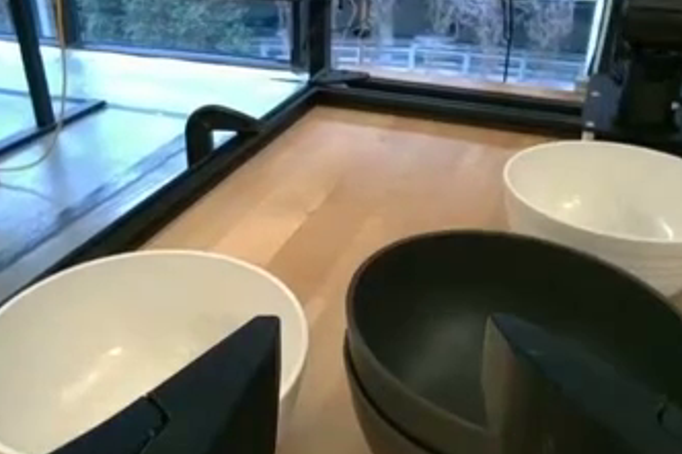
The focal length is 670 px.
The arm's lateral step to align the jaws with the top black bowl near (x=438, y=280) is 4.7 centimeters right.
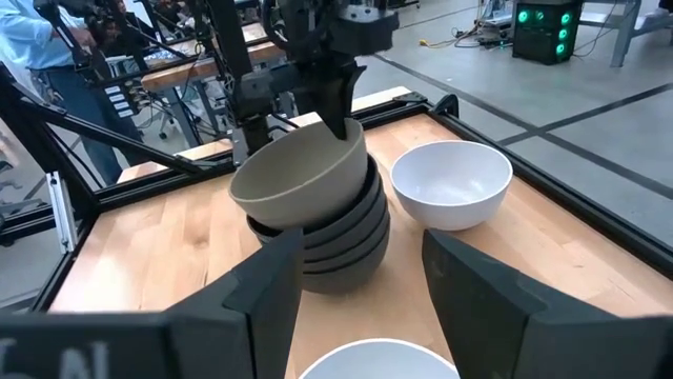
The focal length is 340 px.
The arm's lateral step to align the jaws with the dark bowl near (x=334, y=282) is 1.2 centimeters left.
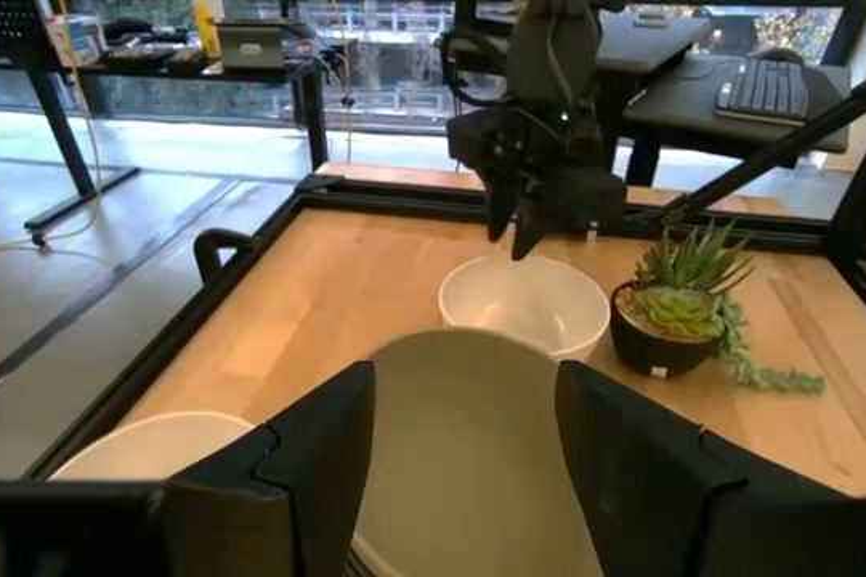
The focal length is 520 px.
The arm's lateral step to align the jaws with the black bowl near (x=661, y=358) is 20.3 centimeters right.
